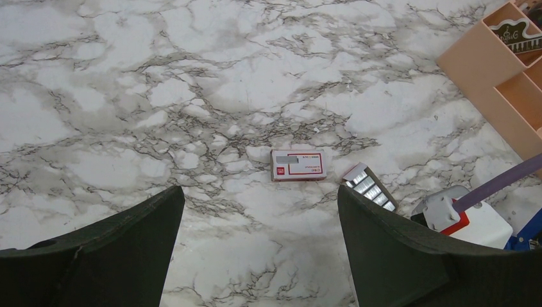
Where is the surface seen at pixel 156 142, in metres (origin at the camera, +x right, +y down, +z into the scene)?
(-0.145, -0.014, 0.350)

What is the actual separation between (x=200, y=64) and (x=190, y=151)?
0.417ft

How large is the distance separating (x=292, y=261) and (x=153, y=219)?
0.824 ft

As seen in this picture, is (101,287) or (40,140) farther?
(40,140)

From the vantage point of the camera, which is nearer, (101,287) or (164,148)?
(101,287)

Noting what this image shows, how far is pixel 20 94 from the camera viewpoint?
348 millimetres

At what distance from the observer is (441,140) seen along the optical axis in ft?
1.30

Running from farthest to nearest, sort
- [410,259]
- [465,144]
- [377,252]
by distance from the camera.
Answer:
[465,144]
[377,252]
[410,259]

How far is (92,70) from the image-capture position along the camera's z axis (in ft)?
1.21

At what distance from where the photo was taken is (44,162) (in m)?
0.33

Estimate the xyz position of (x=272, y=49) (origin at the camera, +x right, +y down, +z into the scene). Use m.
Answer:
(0.003, -0.152, 0.408)

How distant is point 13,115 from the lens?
34.0cm

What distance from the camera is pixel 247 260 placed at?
0.32m

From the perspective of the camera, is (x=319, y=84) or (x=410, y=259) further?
(x=319, y=84)

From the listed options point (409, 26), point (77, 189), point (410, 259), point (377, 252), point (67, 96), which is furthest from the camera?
point (409, 26)

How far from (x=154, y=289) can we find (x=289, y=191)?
25.0 cm

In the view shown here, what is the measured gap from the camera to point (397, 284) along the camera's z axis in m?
0.08

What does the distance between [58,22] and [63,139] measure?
0.566 ft

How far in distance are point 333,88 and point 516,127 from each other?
26.3cm

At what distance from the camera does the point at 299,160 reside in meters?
0.35

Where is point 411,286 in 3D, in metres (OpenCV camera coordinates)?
(0.037, 0.035, 0.072)

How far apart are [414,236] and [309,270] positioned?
0.27m

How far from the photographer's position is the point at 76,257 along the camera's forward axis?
67 mm
